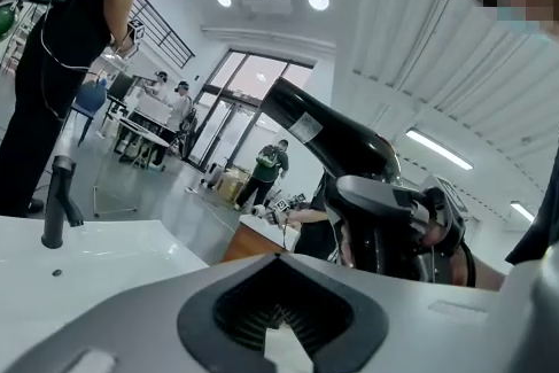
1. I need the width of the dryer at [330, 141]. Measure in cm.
6.2
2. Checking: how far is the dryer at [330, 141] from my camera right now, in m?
0.193
